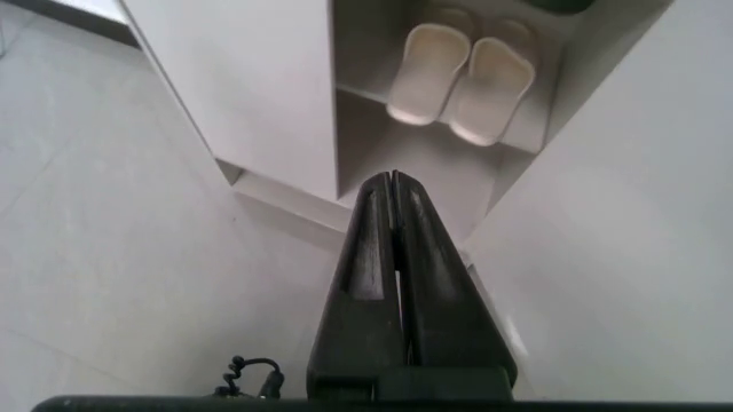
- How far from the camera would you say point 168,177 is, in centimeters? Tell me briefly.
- Measured from the camera, point 168,177 is 80.5 cm away.
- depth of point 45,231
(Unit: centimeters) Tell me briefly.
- Point 45,231 appears at a camera distance of 75.8 cm.
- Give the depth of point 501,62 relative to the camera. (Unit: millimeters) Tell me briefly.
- The z-distance from the camera to point 501,62 is 480 mm.
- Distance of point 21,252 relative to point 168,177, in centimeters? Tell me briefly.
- In the real scene, point 168,177 and point 21,252 are separated by 34.4 cm, point to point.
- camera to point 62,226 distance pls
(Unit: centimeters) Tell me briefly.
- The range from the camera to point 62,226 is 76.1 cm.
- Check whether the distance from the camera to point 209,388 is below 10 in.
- No
